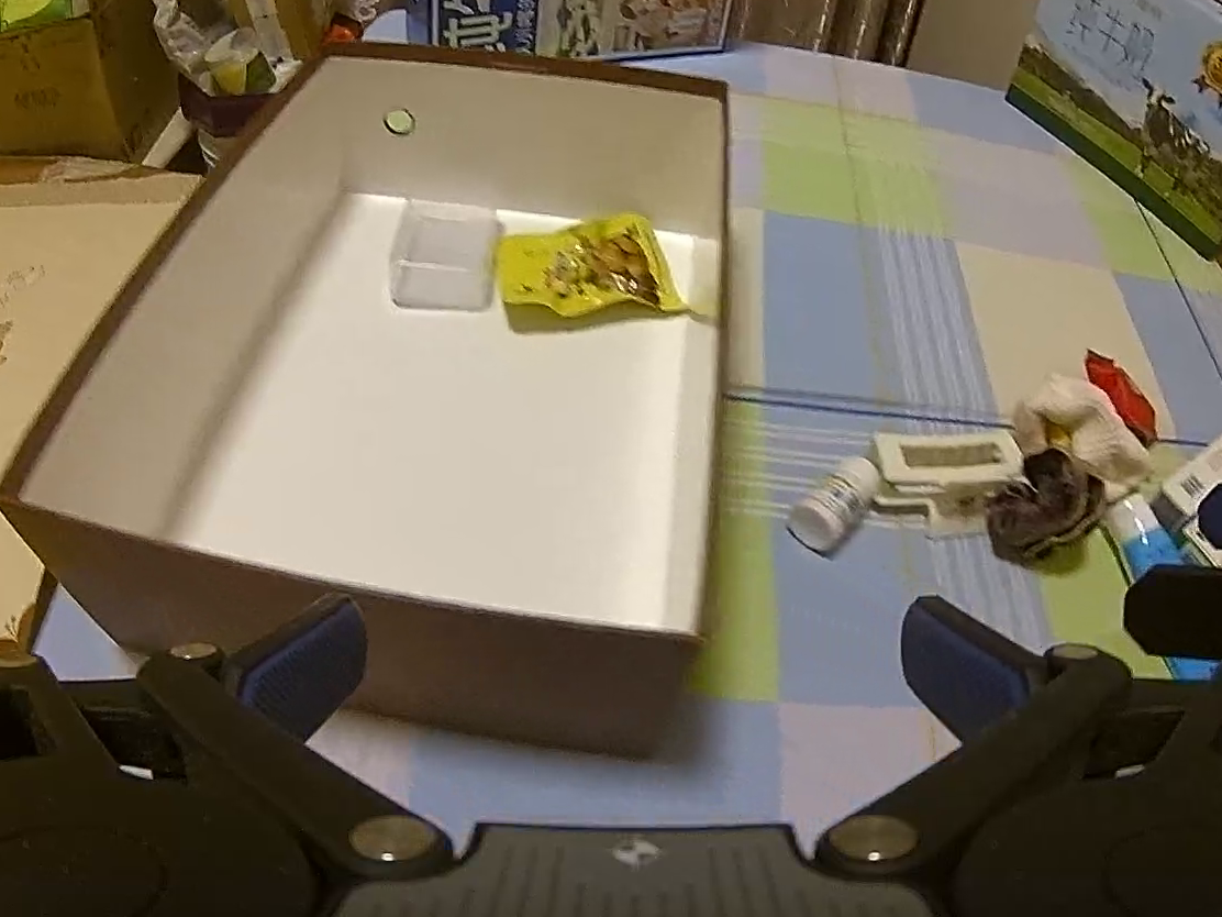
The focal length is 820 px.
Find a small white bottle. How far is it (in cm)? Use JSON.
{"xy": [833, 499], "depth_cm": 36.9}
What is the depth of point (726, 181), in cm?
36.9
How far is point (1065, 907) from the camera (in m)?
0.046
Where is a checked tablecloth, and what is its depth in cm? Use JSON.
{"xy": [919, 235], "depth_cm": 55.6}
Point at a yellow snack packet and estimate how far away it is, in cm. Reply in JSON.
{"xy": [588, 264], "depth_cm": 47.0}
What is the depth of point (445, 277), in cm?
47.0
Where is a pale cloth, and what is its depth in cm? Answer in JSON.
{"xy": [1088, 420], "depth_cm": 39.5}
